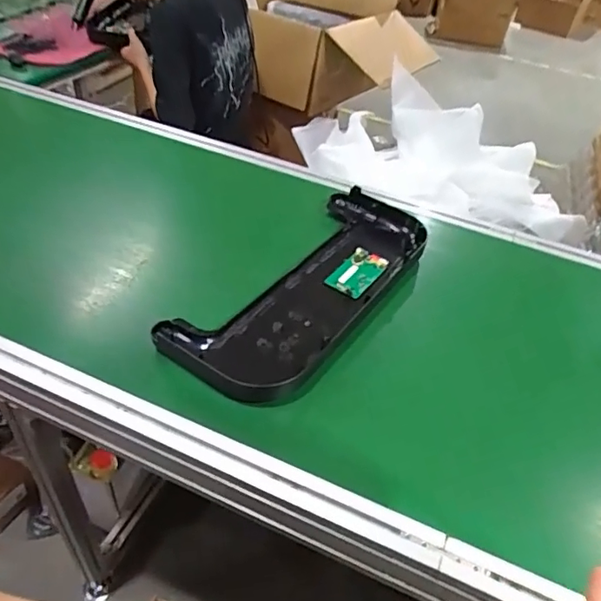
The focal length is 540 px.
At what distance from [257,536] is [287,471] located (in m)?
0.740

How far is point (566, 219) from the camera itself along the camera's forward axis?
1.502 m

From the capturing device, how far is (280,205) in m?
1.220

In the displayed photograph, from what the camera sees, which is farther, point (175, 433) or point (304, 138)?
point (304, 138)

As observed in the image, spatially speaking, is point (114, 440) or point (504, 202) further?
point (504, 202)

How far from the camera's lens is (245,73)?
152.2 centimetres

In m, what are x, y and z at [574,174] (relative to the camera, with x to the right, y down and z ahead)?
(1.017, -0.469, 1.994)

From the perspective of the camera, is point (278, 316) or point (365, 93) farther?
point (365, 93)

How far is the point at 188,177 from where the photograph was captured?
1.252 metres

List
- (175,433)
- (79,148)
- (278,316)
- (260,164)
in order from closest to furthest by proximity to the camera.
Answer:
(175,433), (278,316), (260,164), (79,148)

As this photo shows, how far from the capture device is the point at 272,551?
48.80 inches

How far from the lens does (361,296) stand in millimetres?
823

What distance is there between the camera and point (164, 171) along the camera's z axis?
4.133 ft

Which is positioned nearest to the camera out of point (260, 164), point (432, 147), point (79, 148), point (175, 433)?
point (175, 433)

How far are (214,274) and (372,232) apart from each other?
0.570m

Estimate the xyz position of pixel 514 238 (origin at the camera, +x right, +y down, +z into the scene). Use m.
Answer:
(0.413, -0.120, 1.035)

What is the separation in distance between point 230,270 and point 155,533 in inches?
26.00

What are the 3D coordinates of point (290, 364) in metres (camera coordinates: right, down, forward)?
(-0.014, 0.089, 0.753)

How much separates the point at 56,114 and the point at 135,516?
95.4 centimetres

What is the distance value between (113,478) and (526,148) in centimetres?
132.7

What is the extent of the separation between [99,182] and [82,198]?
0.083 m

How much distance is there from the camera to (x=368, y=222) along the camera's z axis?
100.0cm

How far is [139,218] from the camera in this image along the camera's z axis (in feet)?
4.531
